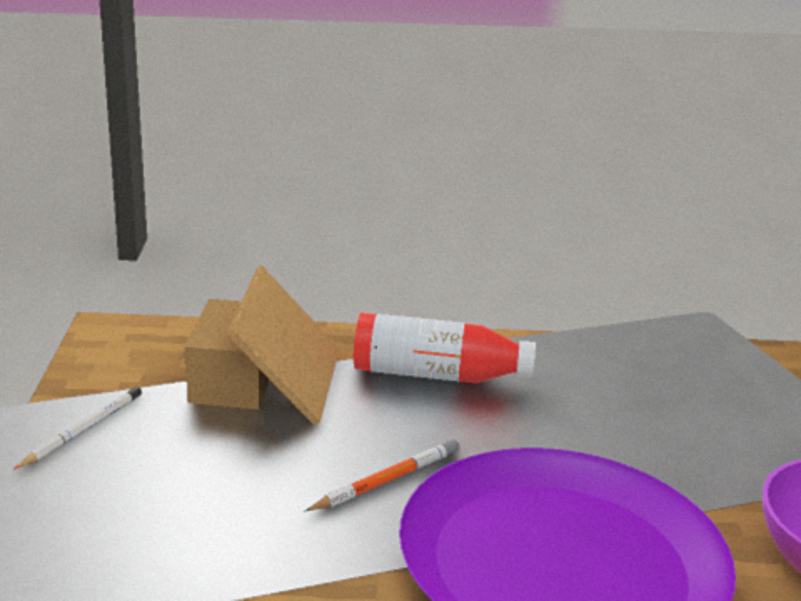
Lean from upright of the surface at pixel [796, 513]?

About 40 degrees.

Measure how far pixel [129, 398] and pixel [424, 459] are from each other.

About 0.252 m.

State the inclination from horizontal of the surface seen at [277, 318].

About 47 degrees.

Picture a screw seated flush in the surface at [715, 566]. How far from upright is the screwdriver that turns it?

About 34 degrees.

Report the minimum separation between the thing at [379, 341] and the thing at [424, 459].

About 0.086 m.

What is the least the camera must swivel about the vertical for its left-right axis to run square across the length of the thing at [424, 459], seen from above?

About 49 degrees.

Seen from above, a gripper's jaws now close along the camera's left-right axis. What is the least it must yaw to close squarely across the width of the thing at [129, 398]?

About 29 degrees.

